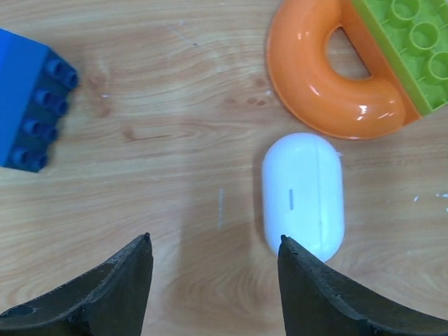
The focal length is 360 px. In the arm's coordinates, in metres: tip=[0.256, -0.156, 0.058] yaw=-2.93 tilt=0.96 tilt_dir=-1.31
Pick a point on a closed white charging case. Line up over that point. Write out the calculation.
Closed white charging case: pixel (302, 196)
Spot straight below the gripper: (220, 240)
Offset right in the picture ≈ 0.040 m
Offset up in the picture ≈ 0.023 m
Picture right, in the arm's axes = (cos(yaw), sin(yaw)) = (cos(-2.93), sin(-2.93)) = (-0.978, -0.210)
Picture up, in the arm's axes = (-sin(yaw), cos(yaw)) = (0.210, -0.978)
Move = offset right * picture right + offset up * picture up = 0.040 * (-0.978, -0.210) + 0.023 * (0.210, -0.978) = (-0.034, -0.031) m
Target = tip + move = (0.256, -0.156) + (-0.034, -0.031) = (0.222, -0.187) m
Distance to move = sqrt((-0.034)^2 + (-0.031)^2) = 0.046 m
Lined up before the move (within 0.02 m)? 0.046 >= 0.02, so no
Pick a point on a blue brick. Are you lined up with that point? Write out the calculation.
Blue brick: pixel (6, 95)
Spot straight below the gripper: (220, 240)
Offset right in the picture ≈ -0.105 m
Offset up in the picture ≈ 0.070 m
Picture right, in the arm's axes = (cos(yaw), sin(yaw)) = (cos(-2.93), sin(-2.93)) = (-0.978, -0.210)
Picture up, in the arm's axes = (-sin(yaw), cos(yaw)) = (0.210, -0.978)
Move = offset right * picture right + offset up * picture up = -0.105 * (-0.978, -0.210) + 0.070 * (0.210, -0.978) = (0.117, -0.046) m
Target = tip + move = (0.256, -0.156) + (0.117, -0.046) = (0.373, -0.202) m
Distance to move = sqrt(0.117^2 + (-0.046)^2) = 0.126 m
Lined up (within 0.02 m)? 0.126 >= 0.02, so no
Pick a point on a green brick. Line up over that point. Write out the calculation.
Green brick: pixel (420, 50)
Spot straight below the gripper: (220, 240)
Offset right in the picture ≈ 0.091 m
Offset up in the picture ≈ 0.089 m
Picture right, in the arm's axes = (cos(yaw), sin(yaw)) = (cos(-2.93), sin(-2.93)) = (-0.978, -0.210)
Picture up, in the arm's axes = (-sin(yaw), cos(yaw)) = (0.210, -0.978)
Move = offset right * picture right + offset up * picture up = 0.091 * (-0.978, -0.210) + 0.089 * (0.210, -0.978) = (-0.070, -0.106) m
Target = tip + move = (0.256, -0.156) + (-0.070, -0.106) = (0.186, -0.262) m
Distance to move = sqrt((-0.070)^2 + (-0.106)^2) = 0.127 m
Lined up before the move (within 0.02 m)? 0.127 >= 0.02, so no
